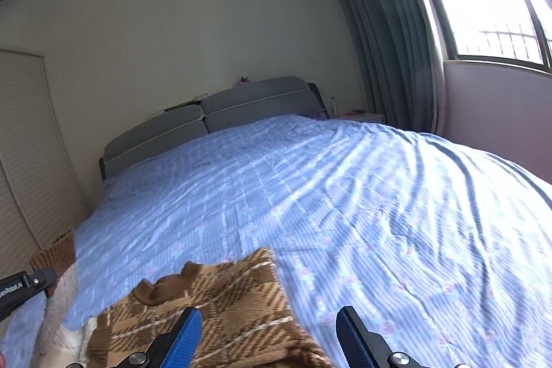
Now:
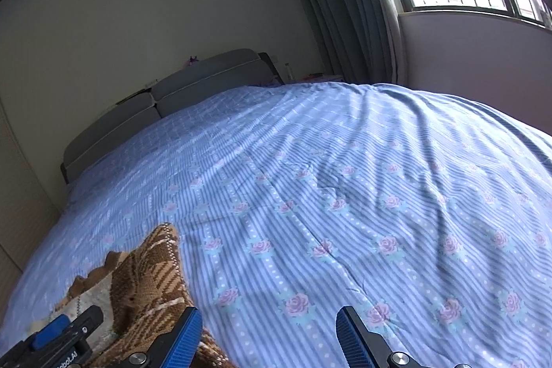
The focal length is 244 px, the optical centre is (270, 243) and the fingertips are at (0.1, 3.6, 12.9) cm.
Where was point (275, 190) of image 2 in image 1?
[355, 231]
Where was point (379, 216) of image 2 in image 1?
[441, 265]
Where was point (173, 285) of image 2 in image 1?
[282, 305]
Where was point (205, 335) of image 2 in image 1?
[317, 348]
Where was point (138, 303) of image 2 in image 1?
[243, 317]
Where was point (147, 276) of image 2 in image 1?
[254, 293]
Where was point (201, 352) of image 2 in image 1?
[319, 363]
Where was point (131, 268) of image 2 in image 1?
[225, 283]
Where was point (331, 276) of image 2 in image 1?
[411, 308]
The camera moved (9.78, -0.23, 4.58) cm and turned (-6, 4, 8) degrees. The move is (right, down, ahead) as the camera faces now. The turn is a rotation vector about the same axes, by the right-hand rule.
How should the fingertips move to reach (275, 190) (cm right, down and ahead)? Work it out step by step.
Match in image 1: (355, 231)
Lens distortion: too large to triangulate
Depth by eye ~ 33.3 cm
Right of the camera ~ 0.7 cm
Down from the camera ~ -7.4 cm
From the fingertips = (right, down, depth) - fingertips = (0.7, -7.4, 33.3) - (0.1, 3.6, 12.9) = (0.6, -11.0, 20.4) cm
Between the fingers? no
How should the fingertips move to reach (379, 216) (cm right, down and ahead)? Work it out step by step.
Match in image 1: (441, 265)
Lens distortion: too large to triangulate
Depth by eye ~ 24.3 cm
Right of the camera ~ 11.8 cm
Down from the camera ~ -2.8 cm
From the fingertips = (right, down, depth) - fingertips = (11.8, -2.8, 24.3) - (0.1, 3.6, 12.9) = (11.7, -6.4, 11.4) cm
Between the fingers? no
